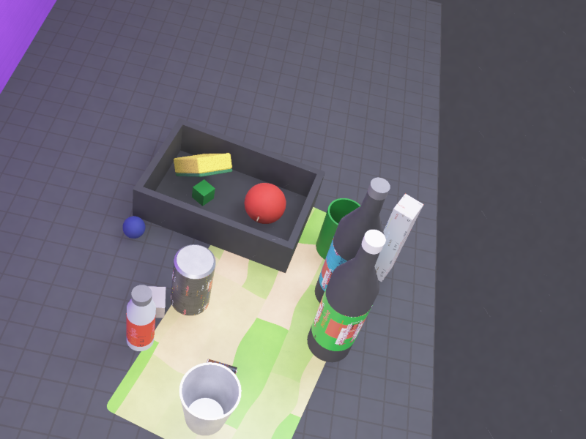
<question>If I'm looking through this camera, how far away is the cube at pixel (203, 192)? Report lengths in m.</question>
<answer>Estimated at 1.4 m.</answer>
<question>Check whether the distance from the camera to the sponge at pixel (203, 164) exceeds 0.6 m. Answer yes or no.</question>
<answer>yes</answer>
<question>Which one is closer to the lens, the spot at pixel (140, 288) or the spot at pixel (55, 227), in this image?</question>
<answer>The spot at pixel (140, 288) is in front.</answer>
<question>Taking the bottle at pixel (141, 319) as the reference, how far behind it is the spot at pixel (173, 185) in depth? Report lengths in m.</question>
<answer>The spot at pixel (173, 185) sits 0.3 m further back.</answer>
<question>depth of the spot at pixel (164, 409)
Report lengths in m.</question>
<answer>Close to 1.1 m.</answer>
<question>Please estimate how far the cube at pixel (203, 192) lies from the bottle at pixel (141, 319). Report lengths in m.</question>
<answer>That's roughly 0.3 m.</answer>
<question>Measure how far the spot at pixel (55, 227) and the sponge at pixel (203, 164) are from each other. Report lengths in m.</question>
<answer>That's roughly 0.3 m.</answer>
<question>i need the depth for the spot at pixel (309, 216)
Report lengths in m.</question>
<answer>1.4 m.</answer>
